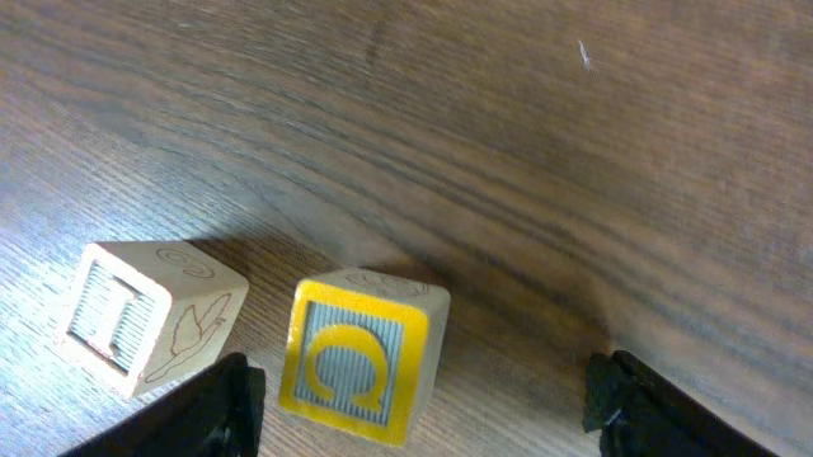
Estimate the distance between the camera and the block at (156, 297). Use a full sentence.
From the viewpoint of this photo, the block at (156, 297) is 10.0 centimetres away.
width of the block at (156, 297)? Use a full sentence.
The real width of the block at (156, 297) is roughly 4.2 centimetres.
